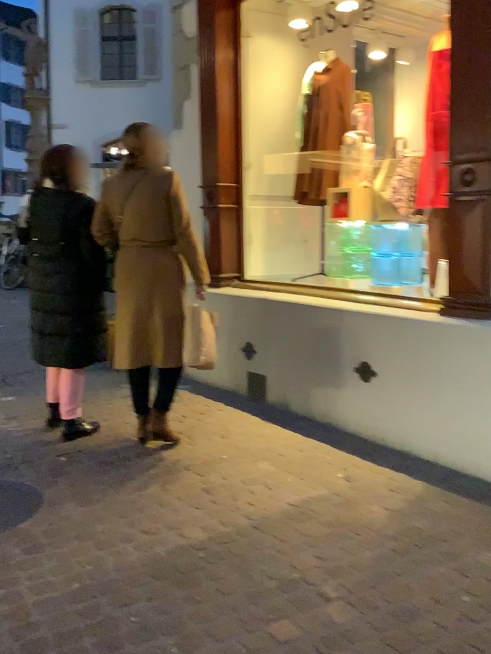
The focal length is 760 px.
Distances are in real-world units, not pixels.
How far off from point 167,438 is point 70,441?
1.84 feet

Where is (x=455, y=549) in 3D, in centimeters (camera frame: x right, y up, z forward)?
(74, -78, 277)

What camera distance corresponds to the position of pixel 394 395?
3869 mm

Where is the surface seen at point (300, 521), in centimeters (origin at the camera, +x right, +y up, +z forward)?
(22, -76, 305)

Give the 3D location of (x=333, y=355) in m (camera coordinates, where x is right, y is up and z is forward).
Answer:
(0.48, -0.16, 4.23)

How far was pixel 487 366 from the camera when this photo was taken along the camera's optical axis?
337 centimetres

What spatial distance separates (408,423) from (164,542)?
1.46 m

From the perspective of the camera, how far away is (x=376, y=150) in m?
4.80

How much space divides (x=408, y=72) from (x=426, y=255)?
1089mm

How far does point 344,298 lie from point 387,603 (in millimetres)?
2080

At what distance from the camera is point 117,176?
3.91 meters

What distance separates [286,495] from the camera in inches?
130

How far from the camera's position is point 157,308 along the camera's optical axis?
12.9ft

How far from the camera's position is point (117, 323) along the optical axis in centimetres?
398

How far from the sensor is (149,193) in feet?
12.6

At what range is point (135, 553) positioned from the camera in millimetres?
2826
